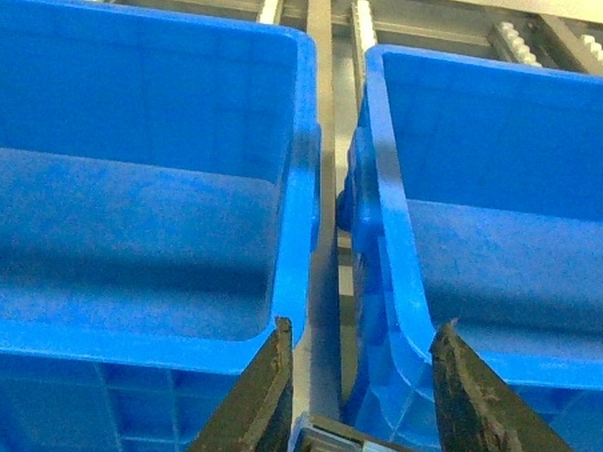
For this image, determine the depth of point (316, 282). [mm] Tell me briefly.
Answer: Roughly 451 millimeters from the viewpoint.
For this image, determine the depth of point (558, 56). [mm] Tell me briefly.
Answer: Roughly 932 millimeters from the viewpoint.
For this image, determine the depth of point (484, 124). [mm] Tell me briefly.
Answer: Roughly 496 millimeters from the viewpoint.
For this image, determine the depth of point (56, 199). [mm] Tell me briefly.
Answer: Roughly 493 millimeters from the viewpoint.
